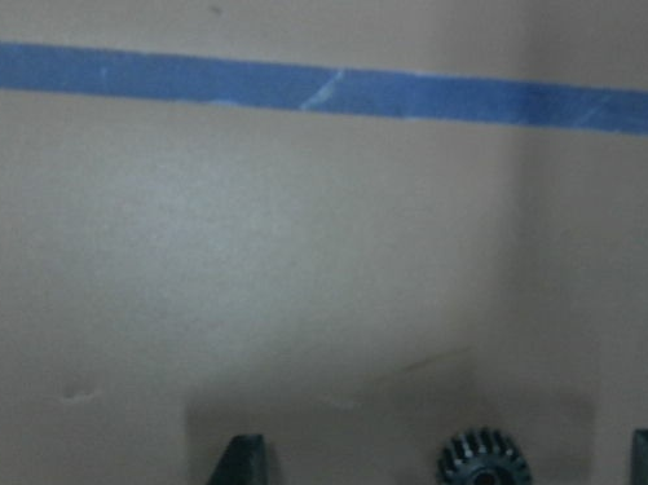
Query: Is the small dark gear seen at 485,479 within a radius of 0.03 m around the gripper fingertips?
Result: Yes.
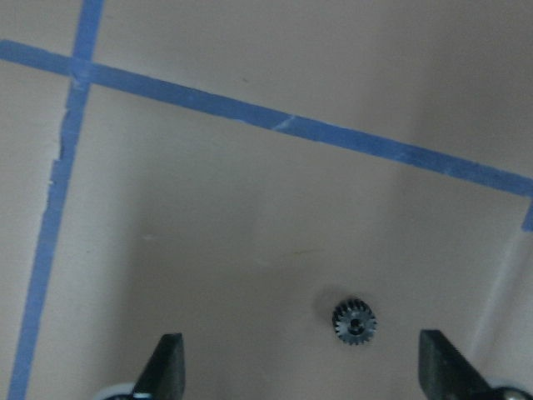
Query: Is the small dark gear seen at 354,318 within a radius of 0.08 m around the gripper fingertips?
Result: Yes.
